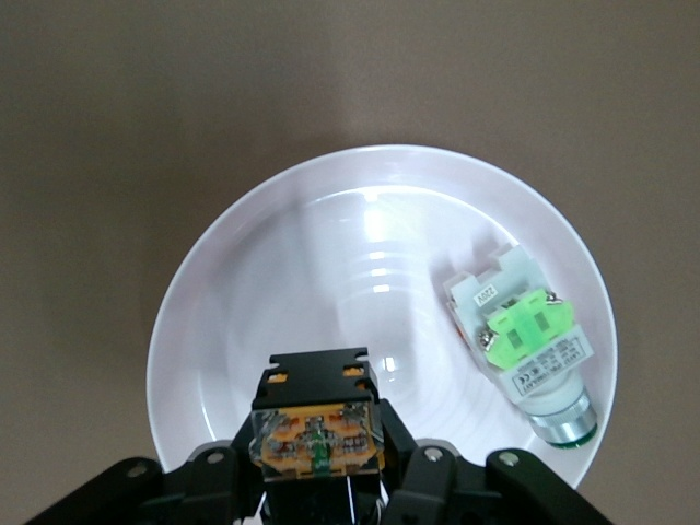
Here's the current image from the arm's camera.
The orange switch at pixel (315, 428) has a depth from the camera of 11cm.
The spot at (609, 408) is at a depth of 17cm.
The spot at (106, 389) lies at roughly 17cm from the camera.
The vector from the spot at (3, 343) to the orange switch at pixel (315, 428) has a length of 13cm.
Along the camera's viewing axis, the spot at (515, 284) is 16cm out.
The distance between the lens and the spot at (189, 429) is 17cm.
